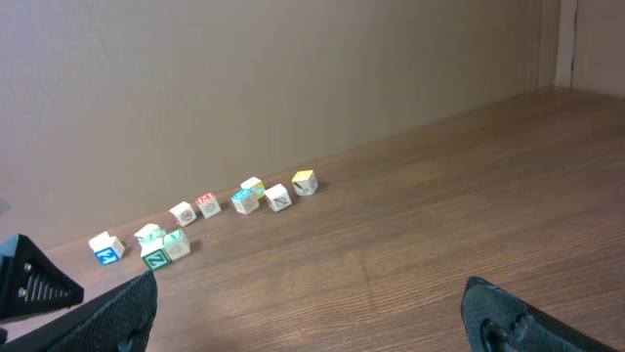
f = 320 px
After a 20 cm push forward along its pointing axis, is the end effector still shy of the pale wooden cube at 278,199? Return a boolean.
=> True
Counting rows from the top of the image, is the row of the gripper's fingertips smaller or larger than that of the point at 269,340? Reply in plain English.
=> The row number is smaller for the gripper's fingertips.
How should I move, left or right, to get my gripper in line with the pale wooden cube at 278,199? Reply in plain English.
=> I'd say left.
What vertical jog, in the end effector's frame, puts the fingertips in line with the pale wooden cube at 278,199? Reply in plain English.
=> It's 17.4 cm down in the gripper's frame.
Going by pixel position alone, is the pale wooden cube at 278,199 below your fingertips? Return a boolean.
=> False.
